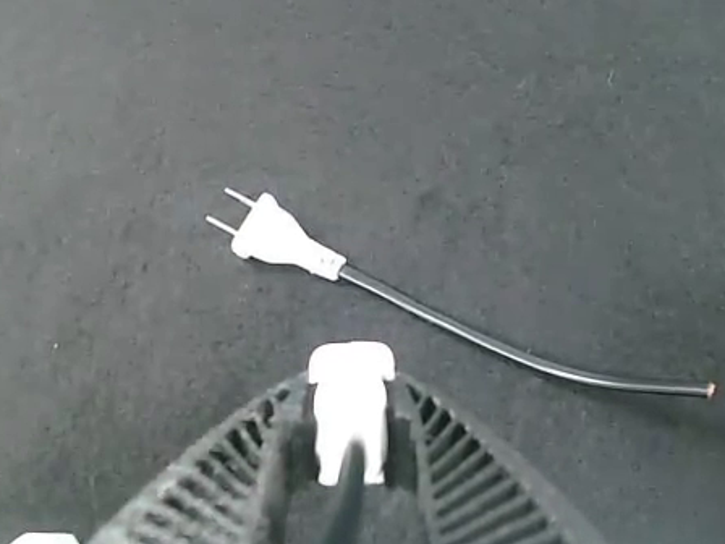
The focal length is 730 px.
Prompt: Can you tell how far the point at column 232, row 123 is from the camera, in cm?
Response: About 29.6 centimeters

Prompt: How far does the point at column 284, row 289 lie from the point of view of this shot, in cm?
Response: About 26.4 centimeters

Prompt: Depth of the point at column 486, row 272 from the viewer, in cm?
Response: About 25.0 centimeters

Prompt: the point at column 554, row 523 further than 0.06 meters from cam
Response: Yep

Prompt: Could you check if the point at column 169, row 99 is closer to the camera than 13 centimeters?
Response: Nope

